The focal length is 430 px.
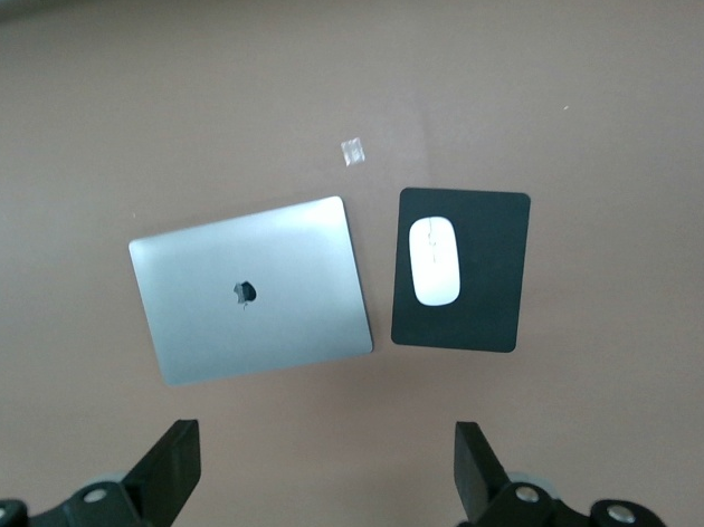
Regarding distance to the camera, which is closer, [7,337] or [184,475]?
[184,475]

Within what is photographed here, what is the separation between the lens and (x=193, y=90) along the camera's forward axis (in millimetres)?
567

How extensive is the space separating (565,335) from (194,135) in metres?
0.549

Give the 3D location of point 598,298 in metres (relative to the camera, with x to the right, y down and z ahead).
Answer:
(0.311, 0.044, 0.539)

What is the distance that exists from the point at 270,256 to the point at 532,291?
13.38 inches

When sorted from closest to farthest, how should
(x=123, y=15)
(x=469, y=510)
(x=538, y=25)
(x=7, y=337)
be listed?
(x=469, y=510) → (x=538, y=25) → (x=123, y=15) → (x=7, y=337)

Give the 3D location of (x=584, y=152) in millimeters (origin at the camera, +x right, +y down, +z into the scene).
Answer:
(283, -135, 522)

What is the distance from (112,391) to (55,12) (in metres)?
0.523

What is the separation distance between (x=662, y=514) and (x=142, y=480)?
699 millimetres

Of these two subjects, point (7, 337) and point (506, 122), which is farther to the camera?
point (7, 337)

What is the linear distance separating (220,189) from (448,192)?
0.978 ft

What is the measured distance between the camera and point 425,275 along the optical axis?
55.6 centimetres

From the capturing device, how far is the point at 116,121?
58.3 cm

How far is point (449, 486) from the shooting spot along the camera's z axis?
588 mm

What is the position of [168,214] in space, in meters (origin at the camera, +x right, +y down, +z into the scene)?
(-0.250, -0.066, 0.590)

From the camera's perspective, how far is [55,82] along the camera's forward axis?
58.7 centimetres

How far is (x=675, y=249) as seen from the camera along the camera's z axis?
523 mm

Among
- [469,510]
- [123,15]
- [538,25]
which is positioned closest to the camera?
[469,510]

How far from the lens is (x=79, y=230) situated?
1.990 feet

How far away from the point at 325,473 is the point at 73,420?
1.269 ft

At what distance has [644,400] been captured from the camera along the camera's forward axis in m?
0.547

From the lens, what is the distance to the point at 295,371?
59.4 centimetres

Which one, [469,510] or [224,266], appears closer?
[469,510]
